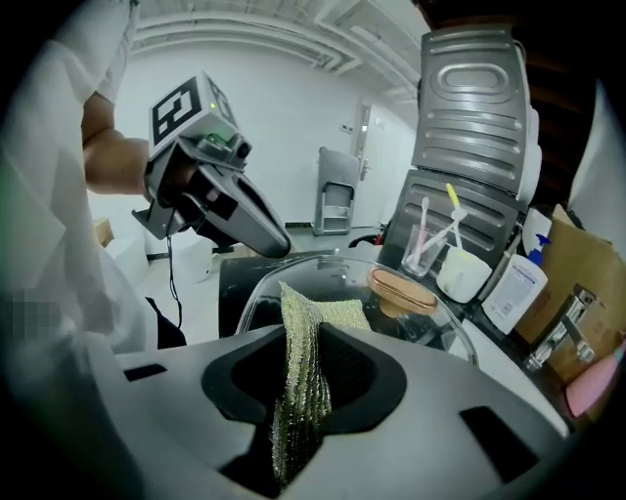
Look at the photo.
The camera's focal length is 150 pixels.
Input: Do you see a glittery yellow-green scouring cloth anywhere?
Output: Yes
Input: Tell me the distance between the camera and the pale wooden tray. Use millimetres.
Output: Not visible
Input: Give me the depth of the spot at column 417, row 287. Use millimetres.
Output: 127 millimeters
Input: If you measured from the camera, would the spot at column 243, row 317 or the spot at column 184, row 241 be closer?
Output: The spot at column 243, row 317
